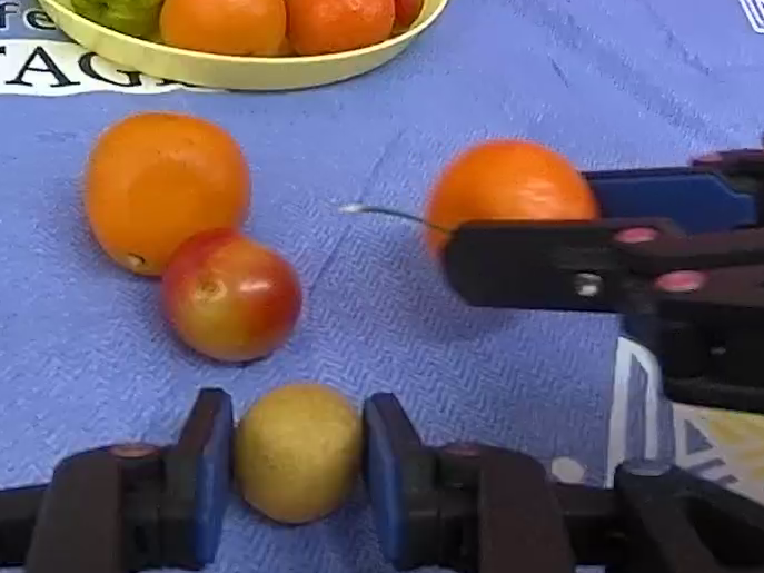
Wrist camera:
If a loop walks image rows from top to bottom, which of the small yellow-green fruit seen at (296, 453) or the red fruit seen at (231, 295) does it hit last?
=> the small yellow-green fruit
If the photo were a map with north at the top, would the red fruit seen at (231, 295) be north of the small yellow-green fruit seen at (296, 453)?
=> yes
